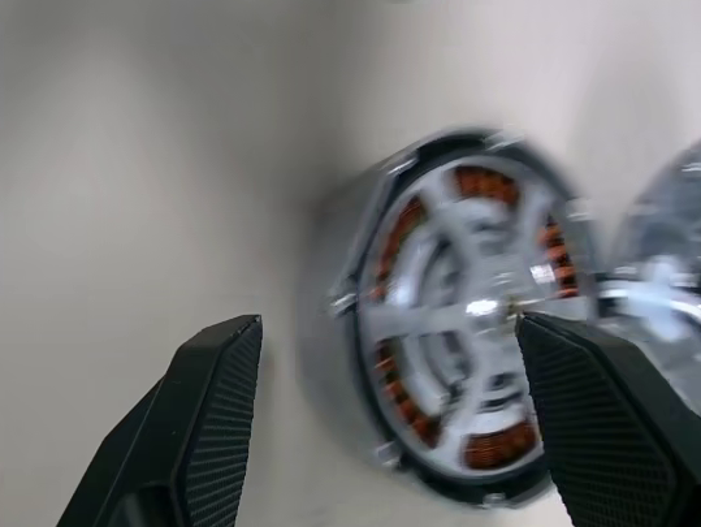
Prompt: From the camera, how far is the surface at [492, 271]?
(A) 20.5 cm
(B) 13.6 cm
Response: (B) 13.6 cm

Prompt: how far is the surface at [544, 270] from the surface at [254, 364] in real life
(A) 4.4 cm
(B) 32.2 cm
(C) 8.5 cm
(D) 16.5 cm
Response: (C) 8.5 cm

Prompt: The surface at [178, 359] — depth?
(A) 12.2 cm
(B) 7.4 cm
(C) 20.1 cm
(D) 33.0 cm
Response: (B) 7.4 cm

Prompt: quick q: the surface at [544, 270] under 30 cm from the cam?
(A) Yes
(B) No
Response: (A) Yes

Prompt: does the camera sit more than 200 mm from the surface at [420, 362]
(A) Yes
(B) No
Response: (B) No

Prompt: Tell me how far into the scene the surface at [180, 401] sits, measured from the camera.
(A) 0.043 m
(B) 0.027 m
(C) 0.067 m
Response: (C) 0.067 m

